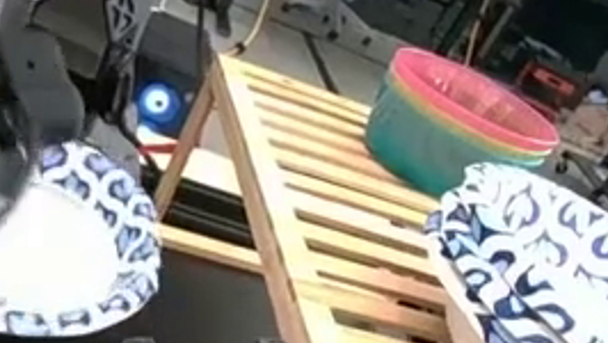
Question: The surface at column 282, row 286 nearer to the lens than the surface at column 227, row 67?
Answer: yep

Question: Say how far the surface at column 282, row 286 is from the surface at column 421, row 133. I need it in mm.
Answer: 188 millimetres

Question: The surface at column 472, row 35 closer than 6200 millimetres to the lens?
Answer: yep

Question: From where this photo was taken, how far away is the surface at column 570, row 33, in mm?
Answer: 4780 millimetres

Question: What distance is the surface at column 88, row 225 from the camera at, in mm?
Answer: 530 millimetres

